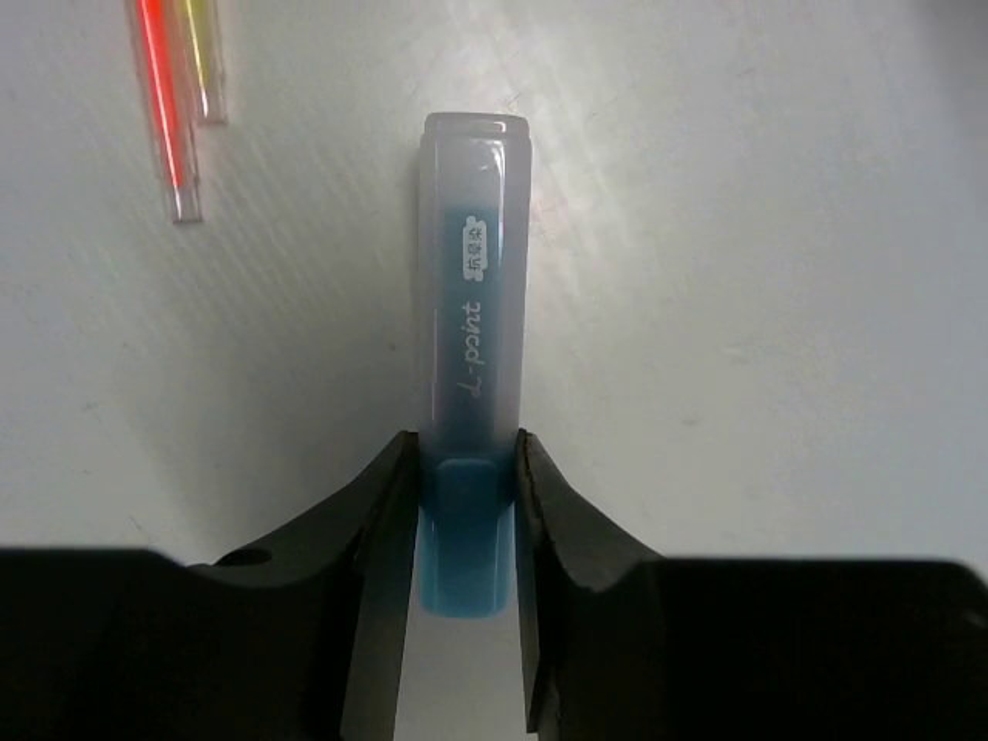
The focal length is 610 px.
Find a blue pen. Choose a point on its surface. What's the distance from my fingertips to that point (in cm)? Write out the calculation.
Where the fingertips would meet: at (468, 447), depth ≈ 14.9 cm
Blue pen: at (474, 161), depth ≈ 12.6 cm
Forward = object depth − fingertip depth = 12.6 − 14.9 = -2.3 cm
Right of the fingertips ≈ 0.2 cm
Down from the fingertips ≈ -6.2 cm
Distance = √(forward² + right² + down²) = √((-2.3)² + 0.2² + (-6.2)²) = 6.6 cm
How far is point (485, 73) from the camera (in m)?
0.15
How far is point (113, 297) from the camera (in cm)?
15.9
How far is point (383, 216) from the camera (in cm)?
16.1
